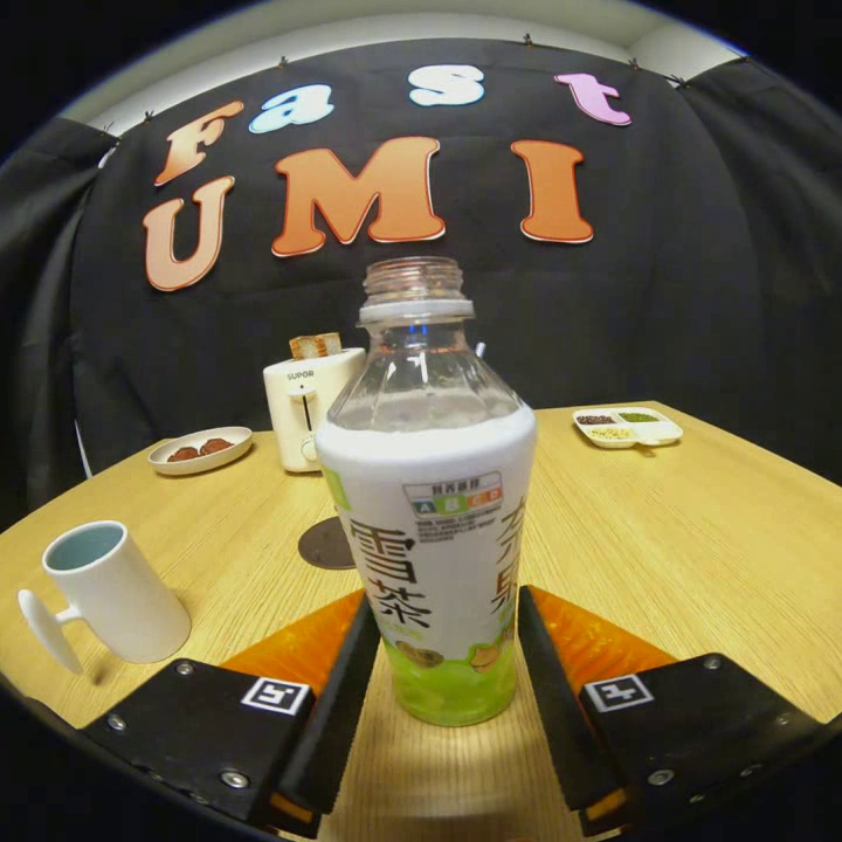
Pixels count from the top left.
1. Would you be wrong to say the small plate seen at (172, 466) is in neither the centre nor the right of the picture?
No.
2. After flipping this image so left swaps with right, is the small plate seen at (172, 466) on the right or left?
Right.
